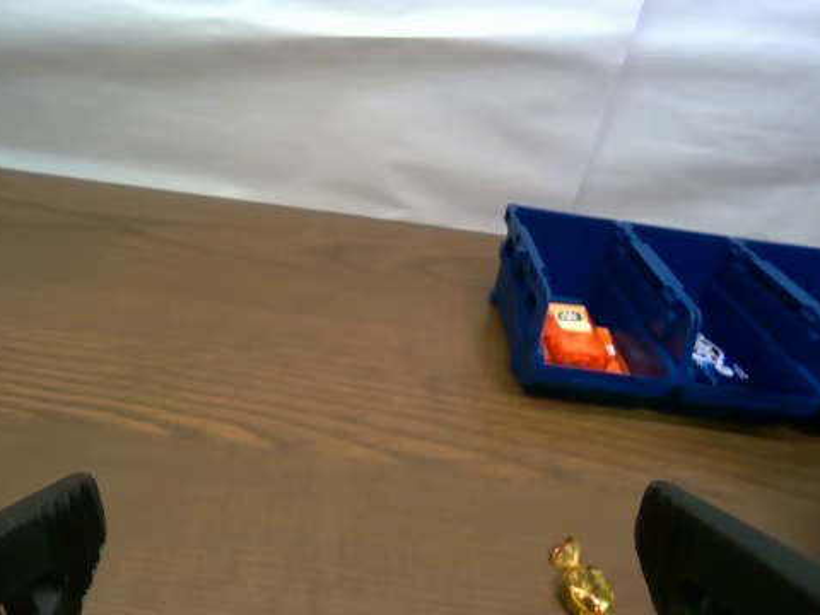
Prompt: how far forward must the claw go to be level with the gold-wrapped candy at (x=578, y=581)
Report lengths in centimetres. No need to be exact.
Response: 11

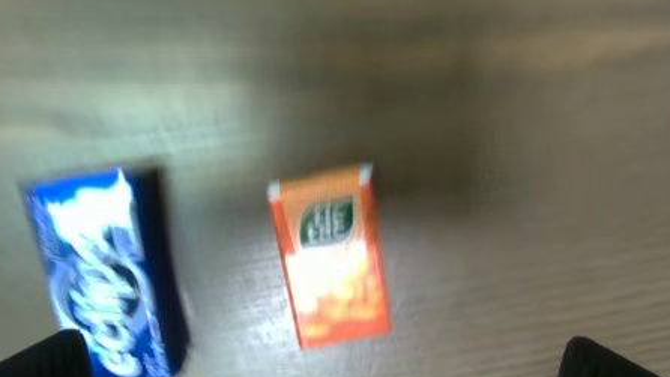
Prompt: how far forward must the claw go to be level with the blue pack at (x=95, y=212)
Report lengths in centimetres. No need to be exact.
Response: 8

